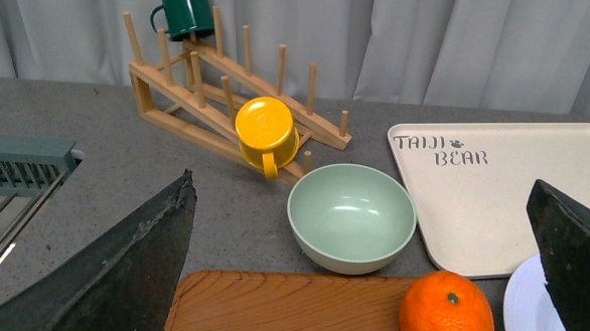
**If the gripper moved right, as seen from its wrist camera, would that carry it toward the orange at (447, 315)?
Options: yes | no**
yes

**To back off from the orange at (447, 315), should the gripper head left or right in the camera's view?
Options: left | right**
left

